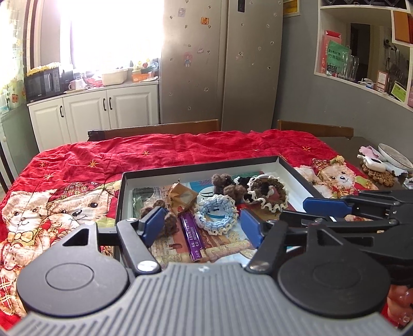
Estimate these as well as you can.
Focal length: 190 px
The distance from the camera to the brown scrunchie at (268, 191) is 12.4 inches.
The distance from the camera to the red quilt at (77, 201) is 11.5 inches.
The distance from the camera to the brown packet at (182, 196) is 11.0 inches.
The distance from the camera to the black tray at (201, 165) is 14.0 inches.
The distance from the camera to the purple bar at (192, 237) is 9.3 inches.
